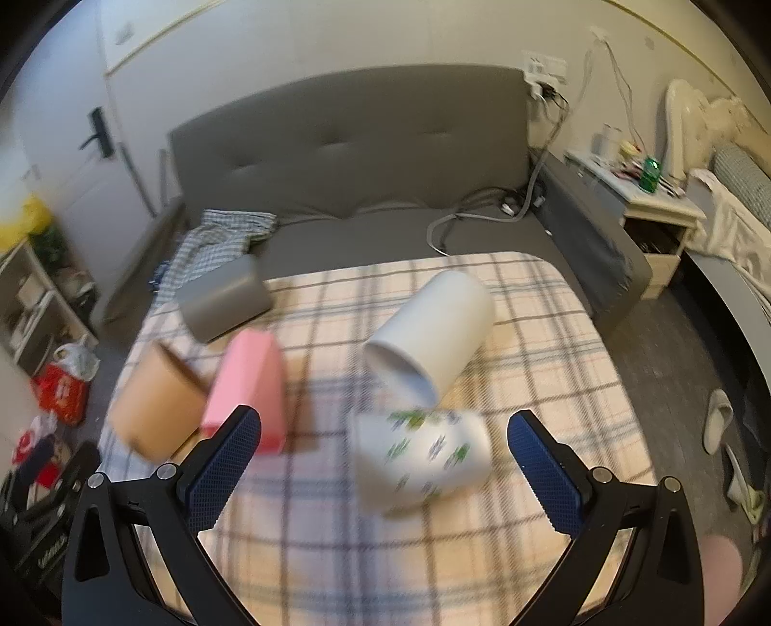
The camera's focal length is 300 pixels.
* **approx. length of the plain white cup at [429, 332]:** 11.6cm
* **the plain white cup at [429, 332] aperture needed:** 6.5cm
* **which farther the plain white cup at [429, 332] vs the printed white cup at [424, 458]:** the plain white cup
